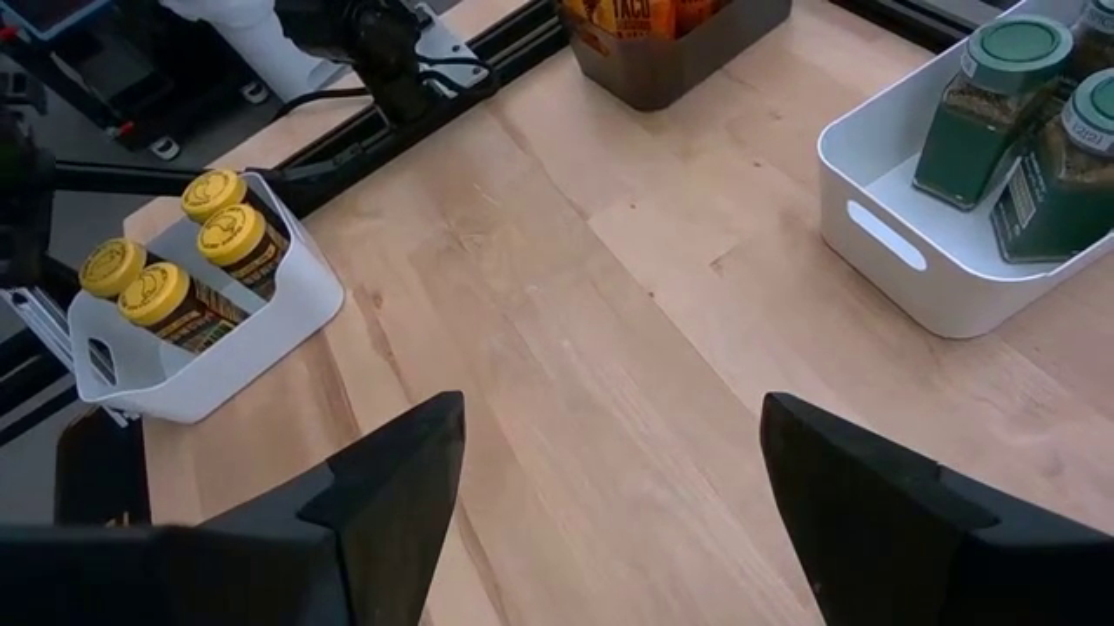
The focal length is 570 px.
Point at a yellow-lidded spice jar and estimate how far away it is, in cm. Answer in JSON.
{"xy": [171, 305], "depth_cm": 39.8}
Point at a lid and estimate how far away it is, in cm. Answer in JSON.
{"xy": [1019, 49], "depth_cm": 28.8}
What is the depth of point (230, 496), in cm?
43.1
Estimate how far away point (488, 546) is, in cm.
35.6
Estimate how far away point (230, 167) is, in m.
0.65
